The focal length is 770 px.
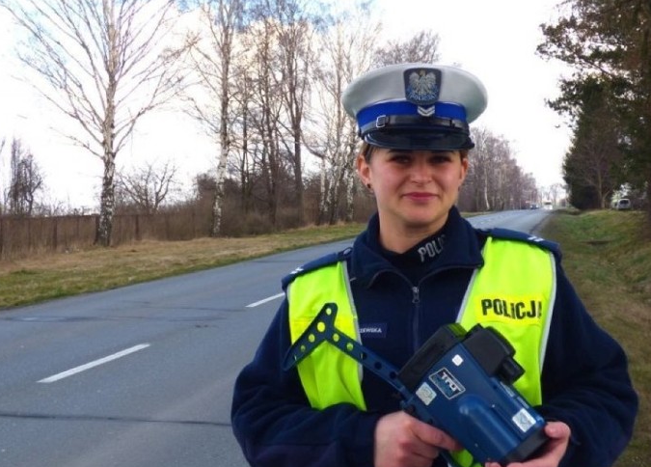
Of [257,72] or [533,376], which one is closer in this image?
[533,376]

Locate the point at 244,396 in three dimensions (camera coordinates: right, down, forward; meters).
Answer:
(-0.22, 0.44, 2.12)

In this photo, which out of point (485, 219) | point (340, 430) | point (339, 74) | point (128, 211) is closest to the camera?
point (340, 430)

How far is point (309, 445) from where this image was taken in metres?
1.89

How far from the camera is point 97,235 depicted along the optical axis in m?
29.6

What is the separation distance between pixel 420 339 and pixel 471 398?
0.29 metres

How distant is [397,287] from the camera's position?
200 centimetres

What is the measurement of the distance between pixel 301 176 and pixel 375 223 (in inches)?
1783

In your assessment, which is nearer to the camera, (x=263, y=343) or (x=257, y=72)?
(x=263, y=343)

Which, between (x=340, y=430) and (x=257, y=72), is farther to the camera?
(x=257, y=72)

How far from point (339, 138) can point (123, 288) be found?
29.0 meters

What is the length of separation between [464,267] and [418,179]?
259 millimetres

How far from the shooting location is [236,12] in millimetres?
33121

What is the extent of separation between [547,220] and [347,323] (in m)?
50.4

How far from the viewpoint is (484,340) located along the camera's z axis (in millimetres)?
1680

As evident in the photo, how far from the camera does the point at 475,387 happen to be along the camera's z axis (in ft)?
5.43

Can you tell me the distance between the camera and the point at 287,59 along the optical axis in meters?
40.2

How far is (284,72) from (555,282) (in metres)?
39.7

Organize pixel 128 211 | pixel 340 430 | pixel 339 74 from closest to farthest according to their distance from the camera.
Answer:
pixel 340 430, pixel 128 211, pixel 339 74

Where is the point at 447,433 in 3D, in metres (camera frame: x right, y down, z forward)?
(0.27, 0.44, 1.69)

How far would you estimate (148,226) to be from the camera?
113 ft

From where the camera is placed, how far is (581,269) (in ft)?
56.2

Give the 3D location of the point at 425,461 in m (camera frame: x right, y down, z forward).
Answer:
(0.23, 0.51, 1.75)
